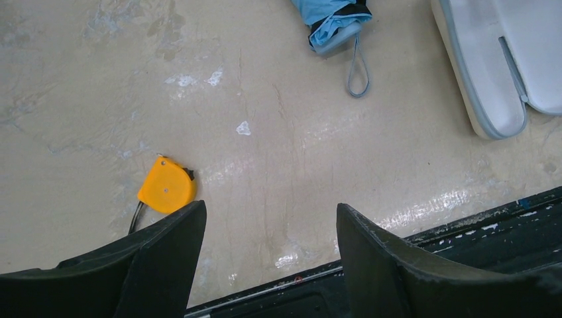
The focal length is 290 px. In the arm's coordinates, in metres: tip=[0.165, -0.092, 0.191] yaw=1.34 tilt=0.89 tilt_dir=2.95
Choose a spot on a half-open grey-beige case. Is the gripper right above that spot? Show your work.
Half-open grey-beige case: at (500, 33)
Spot straight below the gripper: (285, 189)
Gap right in the picture: about 0.249 m
Gap up in the picture: about 0.183 m
Picture right, in the arm's axes = (cos(yaw), sin(yaw)) = (cos(1.34), sin(1.34)) = (0.229, 0.973)
Picture up, in the arm's axes = (-sin(yaw), cos(yaw)) = (-0.973, 0.229)
Move = gap right * picture right + gap up * picture up = 0.249 * (0.229, 0.973) + 0.183 * (-0.973, 0.229) = (-0.121, 0.284) m
Target = tip + move = (0.165, -0.092) + (-0.121, 0.284) = (0.044, 0.192) m
Length of the move = sqrt((-0.121)^2 + 0.284^2) = 0.309 m
Lined up (within 0.02 m)? 0.309 >= 0.02, so no
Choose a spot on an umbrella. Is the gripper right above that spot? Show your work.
Umbrella: at (334, 18)
Spot straight below the gripper: (285, 189)
Gap right in the picture: about 0.050 m
Gap up in the picture: about 0.176 m
Picture right, in the arm's axes = (cos(yaw), sin(yaw)) = (cos(1.34), sin(1.34)) = (0.229, 0.973)
Picture up, in the arm's axes = (-sin(yaw), cos(yaw)) = (-0.973, 0.229)
Move = gap right * picture right + gap up * picture up = 0.050 * (0.229, 0.973) + 0.176 * (-0.973, 0.229) = (-0.160, 0.089) m
Target = tip + move = (0.165, -0.092) + (-0.160, 0.089) = (0.005, -0.003) m
Length of the move = sqrt((-0.160)^2 + 0.089^2) = 0.183 m
Lined up (within 0.02 m)? 0.183 >= 0.02, so no
